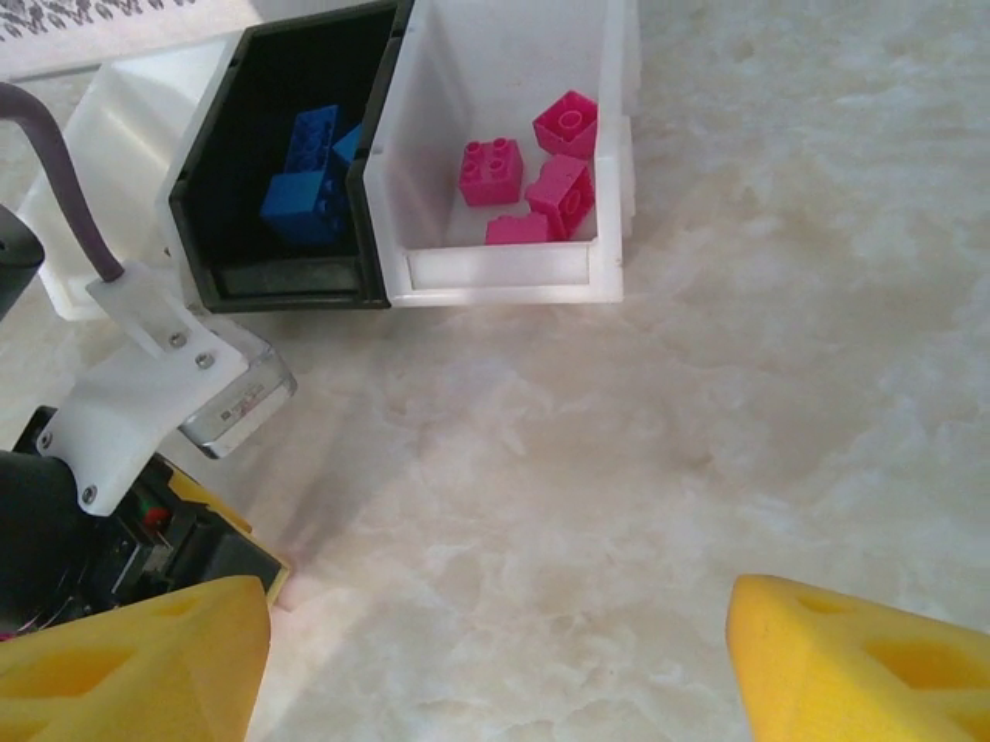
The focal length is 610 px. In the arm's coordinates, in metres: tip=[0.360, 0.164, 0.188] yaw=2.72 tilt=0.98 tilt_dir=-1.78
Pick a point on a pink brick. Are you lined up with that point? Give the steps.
Pink brick: at (562, 194)
Where the gripper would land if lowered vertically: (630, 664)
Error right in the picture ≈ -0.005 m
Error up in the picture ≈ 0.217 m
Picture right, in the arm's axes = (cos(yaw), sin(yaw)) = (cos(2.72), sin(2.72)) = (-0.912, 0.409)
Picture up, in the arm's axes = (-sin(yaw), cos(yaw)) = (-0.409, -0.912)
Move = error right · picture right + error up · picture up = -0.005 · (-0.912, 0.409) + 0.217 · (-0.409, -0.912) = (-0.084, -0.200) m
Target = tip + move = (0.360, 0.164) + (-0.084, -0.200) = (0.276, -0.036) m
Distance to move = √((-0.084)² + (-0.200)²) = 0.217 m
Lined up (within 0.02 m)? 0.217 ≥ 0.02, so no
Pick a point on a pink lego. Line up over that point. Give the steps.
Pink lego: at (492, 163)
Where the gripper would land if lowered vertically: (630, 664)
Error right in the picture ≈ -0.044 m
Error up in the picture ≈ 0.257 m
Picture right, in the arm's axes = (cos(yaw), sin(yaw)) = (cos(2.72), sin(2.72)) = (-0.912, 0.409)
Picture up, in the arm's axes = (-sin(yaw), cos(yaw)) = (-0.409, -0.912)
Move = error right · picture right + error up · picture up = -0.044 · (-0.912, 0.409) + 0.257 · (-0.409, -0.912) = (-0.065, -0.252) m
Target = tip + move = (0.360, 0.164) + (-0.065, -0.252) = (0.295, -0.088) m
Distance to move = √((-0.065)² + (-0.252)²) = 0.260 m
Lined up before moving (within 0.02 m)? 0.260 ≥ 0.02, so no
